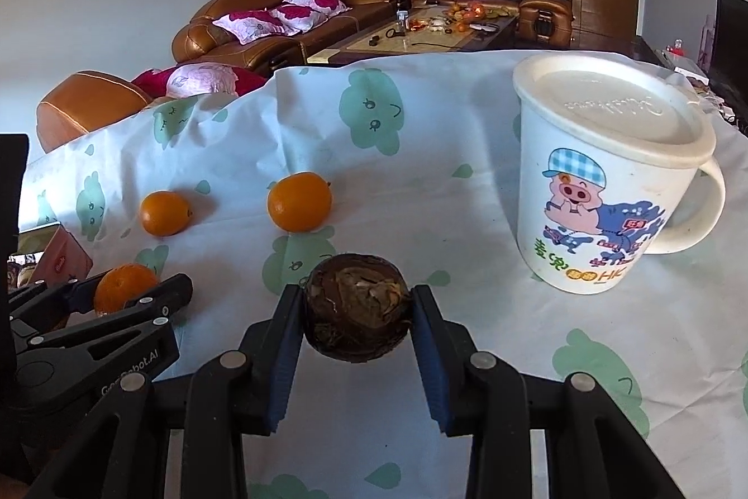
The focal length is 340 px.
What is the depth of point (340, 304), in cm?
10.5
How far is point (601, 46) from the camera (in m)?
2.623
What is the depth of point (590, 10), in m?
2.726
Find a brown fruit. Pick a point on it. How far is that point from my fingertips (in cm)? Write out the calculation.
Where the fingertips would meet: at (356, 300), depth ≈ 12.9 cm
Brown fruit: at (357, 308), depth ≈ 10.4 cm
Ahead = object depth - fingertip depth = 10.4 - 12.9 = -2.5 cm
Right of the fingertips ≈ 0.0 cm
Down from the fingertips ≈ -0.5 cm
Total distance = √(ahead² + right² + down²) = √((-2.5)² + 0.0² + (-0.5)²) = 2.5 cm
